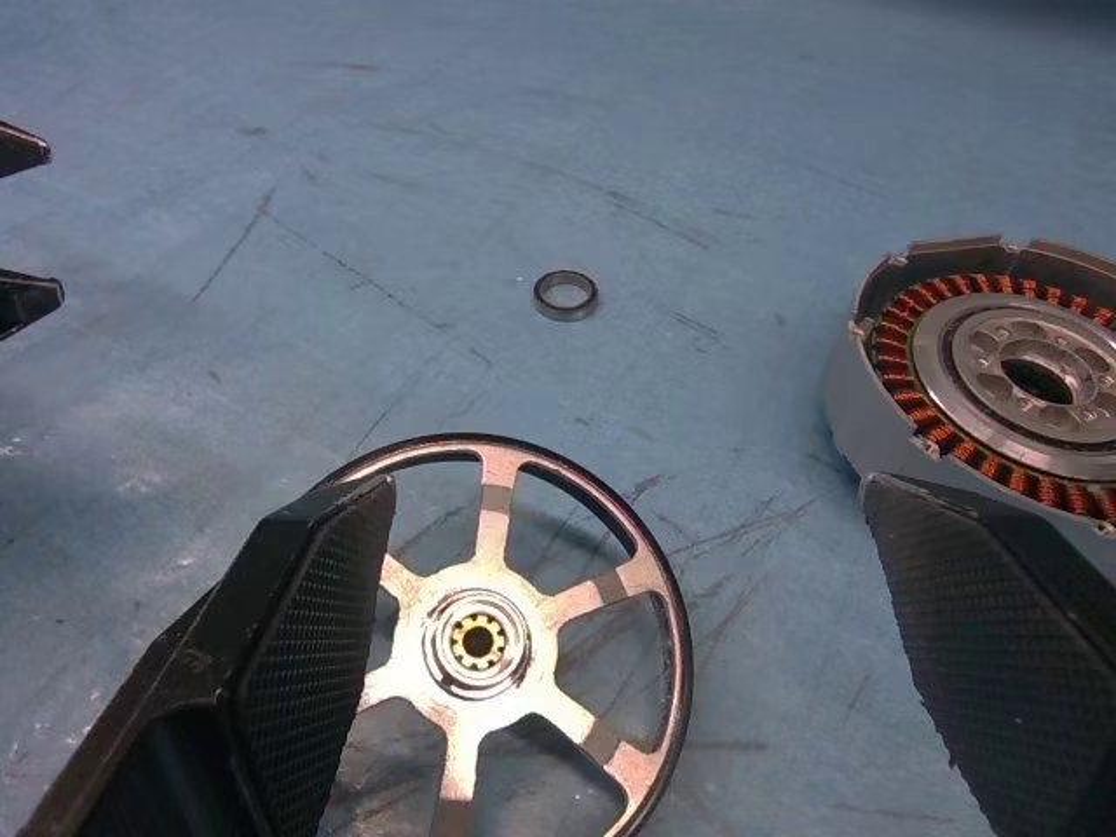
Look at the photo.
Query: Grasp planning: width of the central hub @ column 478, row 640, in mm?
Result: 20 millimeters
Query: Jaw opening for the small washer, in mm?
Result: 21 millimeters
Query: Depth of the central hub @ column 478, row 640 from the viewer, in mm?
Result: 133 millimeters
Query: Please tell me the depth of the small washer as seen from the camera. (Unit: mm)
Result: 230 millimeters
